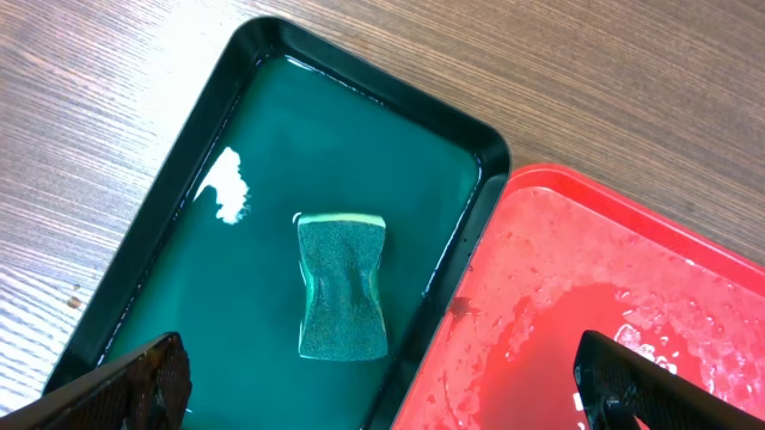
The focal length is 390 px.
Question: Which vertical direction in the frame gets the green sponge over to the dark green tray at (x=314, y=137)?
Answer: up

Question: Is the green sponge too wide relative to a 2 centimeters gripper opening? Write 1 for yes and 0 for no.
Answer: 1

